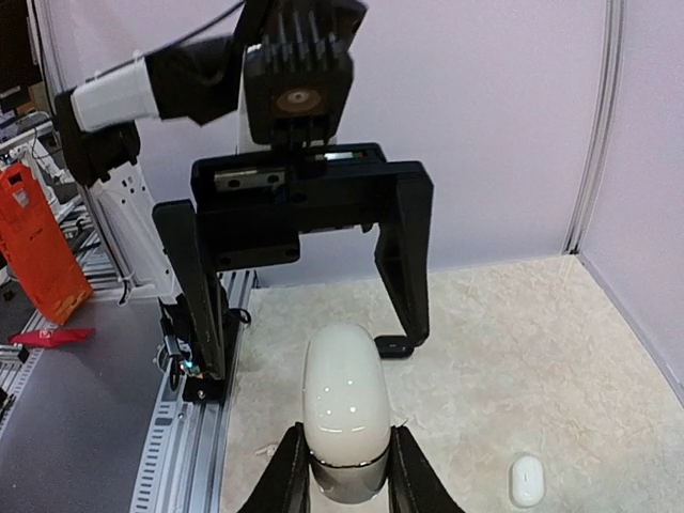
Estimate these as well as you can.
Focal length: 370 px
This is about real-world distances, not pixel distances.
[INFO] Euclidean distance the point at (501, 50) to the point at (437, 353): 51.4 centimetres
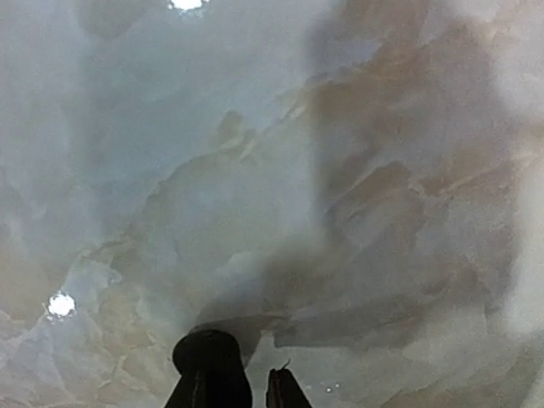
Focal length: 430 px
[INFO] Euclidean distance the point at (78, 20) to the point at (6, 48): 2.1 centimetres
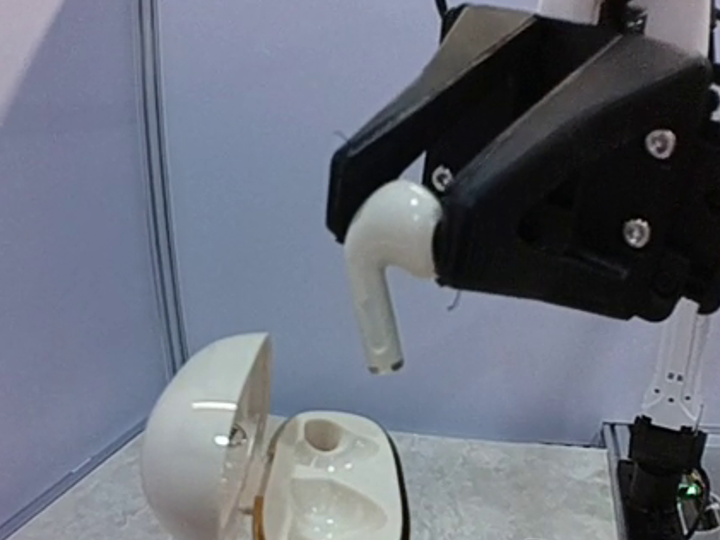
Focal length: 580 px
[INFO] Euclidean distance the point at (69, 4) to the point at (247, 441): 84.7 centimetres
